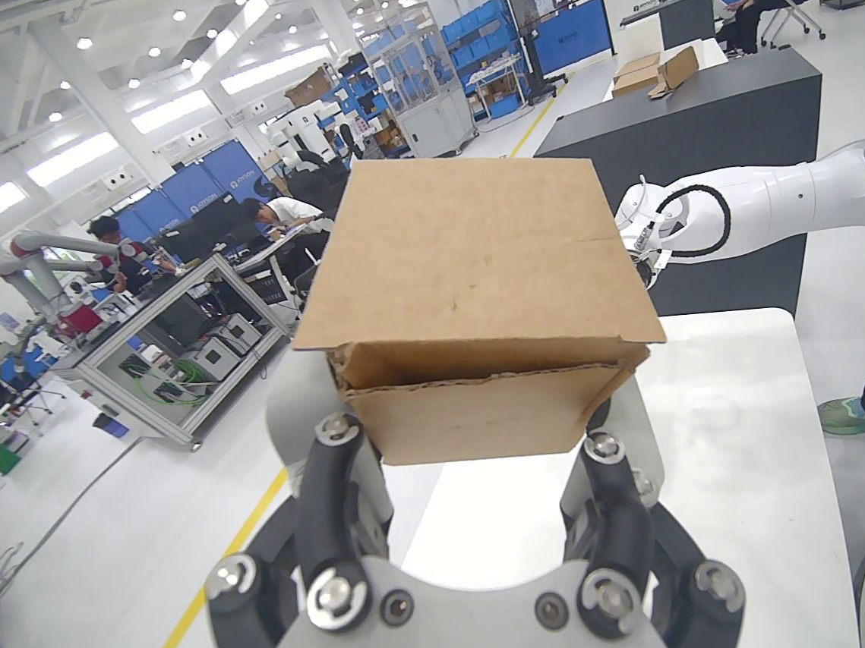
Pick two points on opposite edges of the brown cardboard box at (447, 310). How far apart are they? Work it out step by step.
Real span ≈ 8.3 cm
Endpoints: (302, 316), (651, 302)
Apparent span = sqrt((651 - 302)^2 + (316 - 302)^2) = 349 px
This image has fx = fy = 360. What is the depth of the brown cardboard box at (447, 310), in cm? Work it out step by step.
Depth = focal length * real span / apparent span = 360 * 8.3 / 349 = 8.6 cm
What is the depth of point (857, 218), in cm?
38.1
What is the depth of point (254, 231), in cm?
274.8
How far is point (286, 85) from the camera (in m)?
6.89
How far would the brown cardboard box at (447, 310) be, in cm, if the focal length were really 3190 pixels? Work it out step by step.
Depth = focal length * real span / apparent span = 3190 * 8.3 / 349 = 75.9 cm
